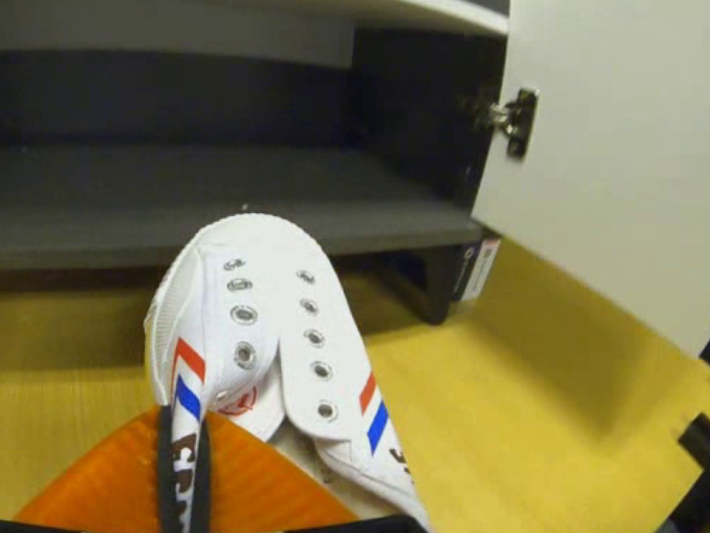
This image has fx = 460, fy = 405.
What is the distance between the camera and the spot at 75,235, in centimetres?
22.5 cm
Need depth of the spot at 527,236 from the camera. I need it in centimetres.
35.5 cm
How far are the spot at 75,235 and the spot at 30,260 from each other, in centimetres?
3.3 cm
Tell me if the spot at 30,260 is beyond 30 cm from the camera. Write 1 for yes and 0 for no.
0
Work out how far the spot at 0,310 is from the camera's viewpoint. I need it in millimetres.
287 mm
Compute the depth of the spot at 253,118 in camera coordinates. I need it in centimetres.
51.6 cm
